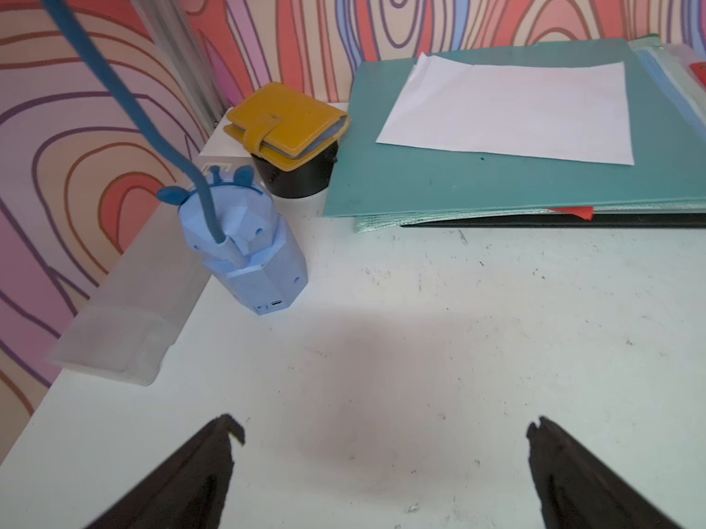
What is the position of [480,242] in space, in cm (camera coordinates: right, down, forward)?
(10.8, -1.7, 25.5)

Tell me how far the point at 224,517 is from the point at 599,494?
0.656 ft

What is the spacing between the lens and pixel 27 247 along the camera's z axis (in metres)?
0.289

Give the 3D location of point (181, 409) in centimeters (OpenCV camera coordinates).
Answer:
(-11.7, 9.4, 22.8)

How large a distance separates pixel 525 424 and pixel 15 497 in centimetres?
32.4

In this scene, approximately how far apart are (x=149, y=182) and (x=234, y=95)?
0.170 m

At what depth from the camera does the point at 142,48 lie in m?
0.379

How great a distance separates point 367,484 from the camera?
0.182 m

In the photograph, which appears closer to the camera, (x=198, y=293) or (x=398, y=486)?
(x=398, y=486)

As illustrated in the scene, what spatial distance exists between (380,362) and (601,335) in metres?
0.151

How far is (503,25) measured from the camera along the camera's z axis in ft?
1.121

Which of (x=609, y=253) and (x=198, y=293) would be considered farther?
(x=198, y=293)

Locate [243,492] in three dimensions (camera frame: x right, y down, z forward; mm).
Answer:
(-64, 127, 193)

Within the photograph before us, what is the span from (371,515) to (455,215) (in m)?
0.199

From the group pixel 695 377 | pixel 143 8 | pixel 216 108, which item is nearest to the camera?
pixel 695 377

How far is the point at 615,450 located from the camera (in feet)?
0.541

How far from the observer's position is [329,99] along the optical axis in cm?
43.9

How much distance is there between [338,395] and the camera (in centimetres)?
21.2

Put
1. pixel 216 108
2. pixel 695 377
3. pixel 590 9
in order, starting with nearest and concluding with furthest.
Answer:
pixel 695 377
pixel 590 9
pixel 216 108

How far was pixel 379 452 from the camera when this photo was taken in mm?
189

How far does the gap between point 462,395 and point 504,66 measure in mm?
326

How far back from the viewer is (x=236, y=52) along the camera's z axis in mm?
420

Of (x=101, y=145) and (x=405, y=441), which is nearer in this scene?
(x=405, y=441)
